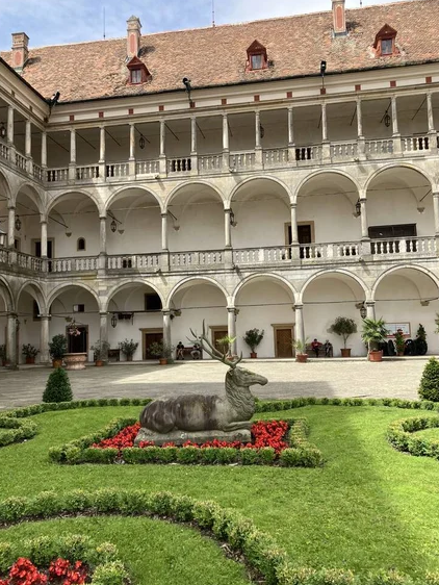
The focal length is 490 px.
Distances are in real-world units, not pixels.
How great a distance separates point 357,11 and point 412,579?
2969 centimetres

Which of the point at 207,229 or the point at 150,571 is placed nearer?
the point at 150,571

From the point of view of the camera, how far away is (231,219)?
2451cm

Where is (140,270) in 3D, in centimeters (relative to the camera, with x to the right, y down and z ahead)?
(-377, -108, 2334)

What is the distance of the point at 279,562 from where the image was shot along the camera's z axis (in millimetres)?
3363

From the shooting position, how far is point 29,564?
3.45m

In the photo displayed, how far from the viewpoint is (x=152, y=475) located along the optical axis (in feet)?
18.6

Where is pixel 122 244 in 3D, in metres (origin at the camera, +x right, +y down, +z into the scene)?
(-5.32, -2.65, 26.57)

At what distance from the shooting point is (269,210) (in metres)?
25.3

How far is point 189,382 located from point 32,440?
6.58m

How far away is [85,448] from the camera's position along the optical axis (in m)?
6.82

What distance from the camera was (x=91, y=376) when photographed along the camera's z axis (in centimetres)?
1787

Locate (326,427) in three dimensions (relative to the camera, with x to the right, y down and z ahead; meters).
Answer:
(1.70, 2.14, 7.76)

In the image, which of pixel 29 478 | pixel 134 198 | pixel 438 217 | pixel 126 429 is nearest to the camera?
pixel 29 478

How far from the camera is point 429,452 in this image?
6210 millimetres

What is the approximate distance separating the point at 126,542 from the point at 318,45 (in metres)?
26.2

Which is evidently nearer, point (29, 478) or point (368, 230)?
point (29, 478)

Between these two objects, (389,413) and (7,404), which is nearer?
(389,413)

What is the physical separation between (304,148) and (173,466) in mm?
20201

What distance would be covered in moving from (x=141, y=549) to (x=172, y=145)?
80.7 feet

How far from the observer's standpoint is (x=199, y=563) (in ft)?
11.9

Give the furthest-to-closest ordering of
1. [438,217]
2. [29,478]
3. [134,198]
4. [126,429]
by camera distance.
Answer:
[134,198], [438,217], [126,429], [29,478]

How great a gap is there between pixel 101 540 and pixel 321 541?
1.78 m
